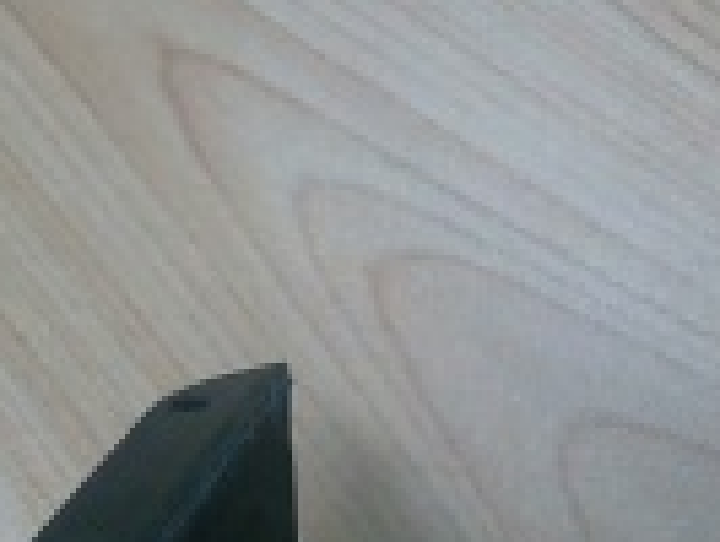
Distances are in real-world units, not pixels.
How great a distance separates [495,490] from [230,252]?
4.4 cm

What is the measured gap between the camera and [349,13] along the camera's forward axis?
0.160 metres

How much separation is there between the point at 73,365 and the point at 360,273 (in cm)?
3.3

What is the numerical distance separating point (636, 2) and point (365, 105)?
1.47 inches

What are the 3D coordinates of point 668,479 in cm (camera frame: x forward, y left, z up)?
(11.2, -3.0, -2.0)

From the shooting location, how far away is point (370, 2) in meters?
0.160

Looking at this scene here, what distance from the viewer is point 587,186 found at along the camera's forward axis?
0.444 ft

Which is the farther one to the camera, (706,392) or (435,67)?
(435,67)

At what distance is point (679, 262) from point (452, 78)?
0.130 feet

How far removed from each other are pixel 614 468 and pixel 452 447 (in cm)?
1.7

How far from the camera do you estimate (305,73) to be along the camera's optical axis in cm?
15.5

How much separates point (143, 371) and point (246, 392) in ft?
0.146

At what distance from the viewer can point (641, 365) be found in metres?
0.120

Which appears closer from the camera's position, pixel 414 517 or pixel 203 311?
pixel 414 517

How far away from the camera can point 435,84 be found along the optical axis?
14.9 cm

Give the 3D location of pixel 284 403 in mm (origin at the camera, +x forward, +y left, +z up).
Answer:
(93, 6, -10)

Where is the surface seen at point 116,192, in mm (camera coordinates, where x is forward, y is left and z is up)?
(148, 29, 9)

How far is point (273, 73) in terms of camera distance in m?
0.156

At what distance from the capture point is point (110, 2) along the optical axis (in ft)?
0.556

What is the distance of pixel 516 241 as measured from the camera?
0.435 feet
